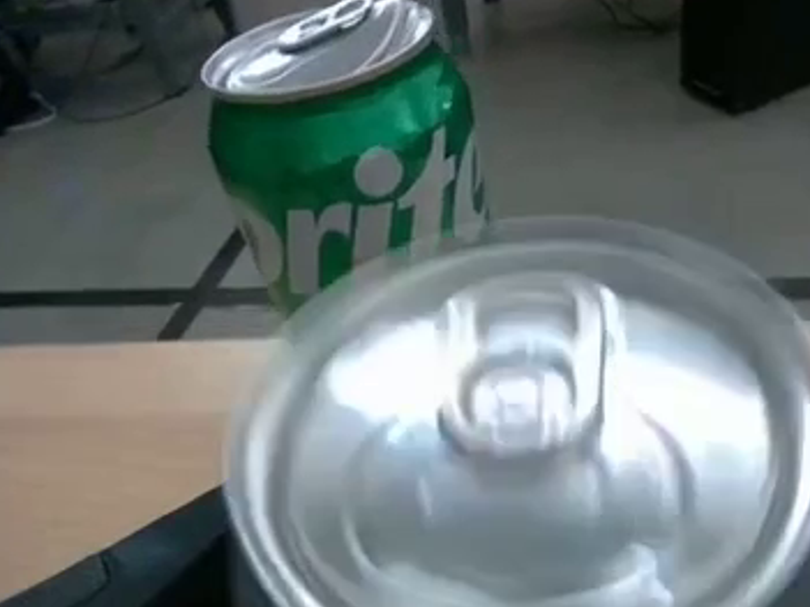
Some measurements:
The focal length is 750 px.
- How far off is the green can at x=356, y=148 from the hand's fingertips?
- 9.5cm
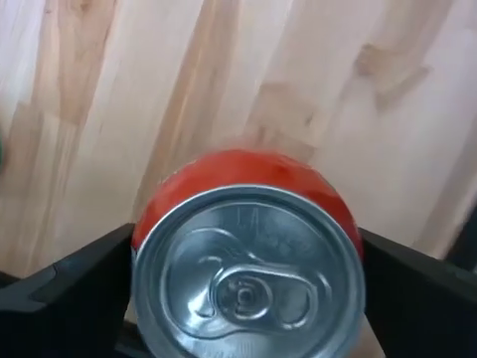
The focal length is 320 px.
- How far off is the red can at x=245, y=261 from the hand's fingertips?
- 3.2cm
